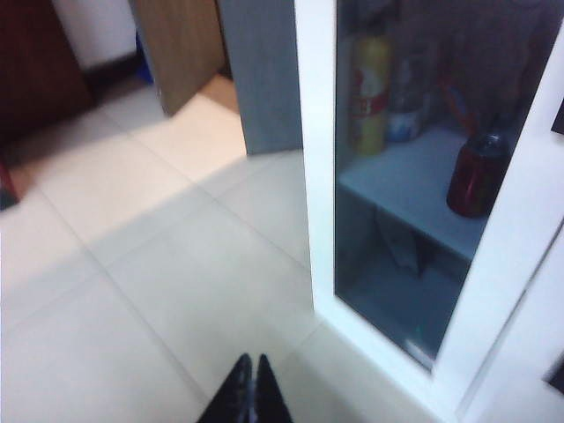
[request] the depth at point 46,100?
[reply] 1.7 m
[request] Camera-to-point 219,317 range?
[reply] 1.1 m
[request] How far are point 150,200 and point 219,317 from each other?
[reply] 0.6 m
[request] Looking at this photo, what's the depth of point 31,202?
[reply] 1.4 m
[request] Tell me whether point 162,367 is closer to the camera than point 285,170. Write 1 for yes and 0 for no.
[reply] 1
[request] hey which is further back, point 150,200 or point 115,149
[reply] Point 115,149
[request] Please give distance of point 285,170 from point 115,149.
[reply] 0.7 m
